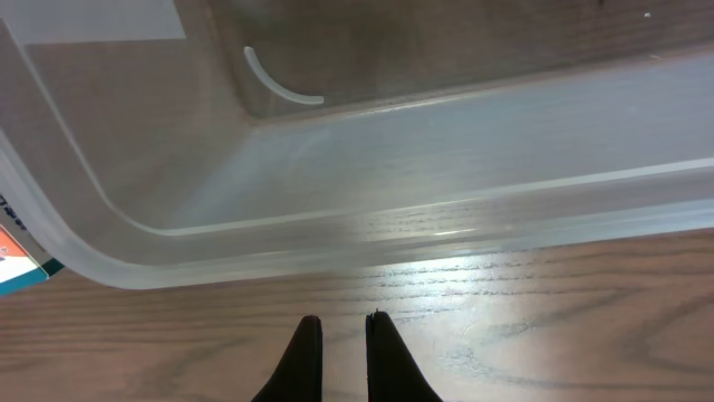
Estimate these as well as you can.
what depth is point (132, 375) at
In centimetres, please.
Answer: Around 23.9 centimetres.
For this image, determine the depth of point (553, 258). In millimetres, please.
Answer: The camera is 184 millimetres from point (553, 258).
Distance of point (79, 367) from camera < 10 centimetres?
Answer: No
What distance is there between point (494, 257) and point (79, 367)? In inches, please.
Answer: roughly 10.8 inches
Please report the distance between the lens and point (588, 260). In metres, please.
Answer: Point (588, 260) sits about 0.183 metres away.
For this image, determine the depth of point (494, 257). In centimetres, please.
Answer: It's roughly 18.6 centimetres from the lens.
